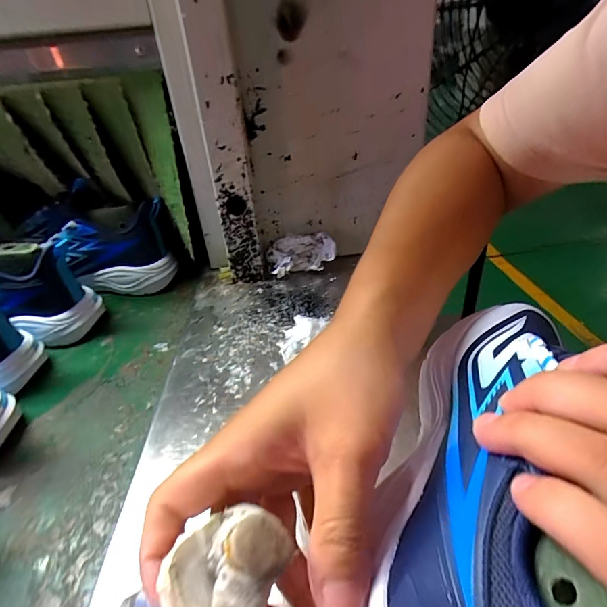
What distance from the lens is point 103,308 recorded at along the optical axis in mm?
482

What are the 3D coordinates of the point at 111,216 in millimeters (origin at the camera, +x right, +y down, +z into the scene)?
(-244, -110, 495)

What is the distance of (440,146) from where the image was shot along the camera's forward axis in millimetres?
302

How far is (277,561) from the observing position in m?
0.131

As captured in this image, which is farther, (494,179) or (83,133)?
(83,133)

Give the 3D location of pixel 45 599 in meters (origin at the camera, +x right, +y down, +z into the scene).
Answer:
(-0.154, 0.177, 0.234)

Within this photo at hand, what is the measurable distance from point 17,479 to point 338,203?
0.408 meters

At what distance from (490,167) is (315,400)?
0.231m

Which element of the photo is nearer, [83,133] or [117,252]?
[83,133]

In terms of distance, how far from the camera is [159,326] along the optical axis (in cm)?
45.8

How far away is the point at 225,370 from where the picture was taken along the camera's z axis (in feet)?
1.135

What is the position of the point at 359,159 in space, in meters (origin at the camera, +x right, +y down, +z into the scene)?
(0.064, -0.164, 0.447)

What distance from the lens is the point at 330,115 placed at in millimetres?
416

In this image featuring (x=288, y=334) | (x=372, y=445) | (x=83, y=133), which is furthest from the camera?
(x=83, y=133)

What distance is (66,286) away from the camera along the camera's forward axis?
43.1cm

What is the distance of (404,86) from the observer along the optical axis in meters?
0.410

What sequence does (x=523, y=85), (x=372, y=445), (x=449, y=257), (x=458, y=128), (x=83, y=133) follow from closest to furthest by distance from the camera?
(x=372, y=445) → (x=449, y=257) → (x=523, y=85) → (x=458, y=128) → (x=83, y=133)

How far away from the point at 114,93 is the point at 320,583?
45.7 cm

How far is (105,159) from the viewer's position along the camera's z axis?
448 millimetres

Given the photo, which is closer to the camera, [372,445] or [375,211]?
[372,445]

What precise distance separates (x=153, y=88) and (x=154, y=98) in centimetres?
1.0

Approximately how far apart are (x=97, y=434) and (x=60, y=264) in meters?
0.193

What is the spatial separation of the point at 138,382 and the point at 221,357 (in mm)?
94
